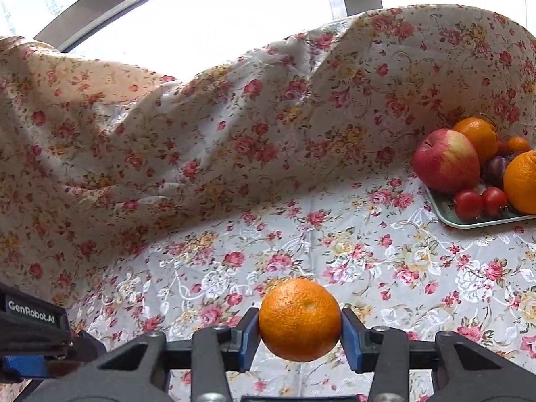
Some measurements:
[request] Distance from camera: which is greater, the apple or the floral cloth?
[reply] floral cloth
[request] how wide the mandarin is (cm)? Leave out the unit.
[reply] 3.4
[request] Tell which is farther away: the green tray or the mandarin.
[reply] green tray
